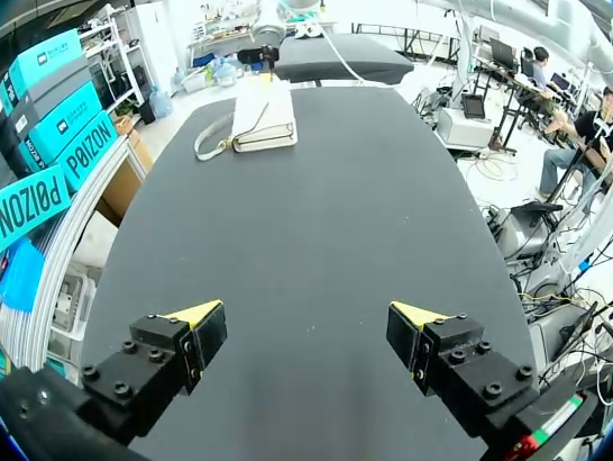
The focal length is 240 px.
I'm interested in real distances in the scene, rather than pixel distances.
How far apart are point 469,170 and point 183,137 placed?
6.094 feet

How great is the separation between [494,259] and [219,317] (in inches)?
14.67

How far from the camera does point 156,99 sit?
2.45m

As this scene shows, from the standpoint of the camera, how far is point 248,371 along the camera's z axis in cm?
23.1

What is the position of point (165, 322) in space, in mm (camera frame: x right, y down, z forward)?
(-54, 35, 74)

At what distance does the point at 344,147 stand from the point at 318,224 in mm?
201

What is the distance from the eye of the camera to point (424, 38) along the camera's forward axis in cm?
306.2

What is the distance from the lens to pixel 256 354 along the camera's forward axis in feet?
0.80

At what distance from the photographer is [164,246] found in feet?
1.14

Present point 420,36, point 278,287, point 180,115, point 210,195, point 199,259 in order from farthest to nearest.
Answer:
point 420,36, point 180,115, point 210,195, point 199,259, point 278,287

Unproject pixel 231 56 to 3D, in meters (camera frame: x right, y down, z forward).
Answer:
(-1.217, -2.809, 2.967)

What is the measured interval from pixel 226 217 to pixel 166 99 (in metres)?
3.42

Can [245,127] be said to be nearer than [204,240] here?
No

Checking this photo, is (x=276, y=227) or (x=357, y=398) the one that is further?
(x=276, y=227)

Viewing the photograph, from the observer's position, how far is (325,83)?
3.289 feet

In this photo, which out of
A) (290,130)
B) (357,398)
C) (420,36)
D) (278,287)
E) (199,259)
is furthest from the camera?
(420,36)

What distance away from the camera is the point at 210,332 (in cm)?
9.3

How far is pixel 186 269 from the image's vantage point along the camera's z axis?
1.044ft

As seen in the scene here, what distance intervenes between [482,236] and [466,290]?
0.348 feet

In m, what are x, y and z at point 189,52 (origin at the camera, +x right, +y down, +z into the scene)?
(-2.129, -3.200, 3.000)

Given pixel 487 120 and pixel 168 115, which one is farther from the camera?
pixel 168 115

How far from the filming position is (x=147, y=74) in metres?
2.31

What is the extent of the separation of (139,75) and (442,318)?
3990mm
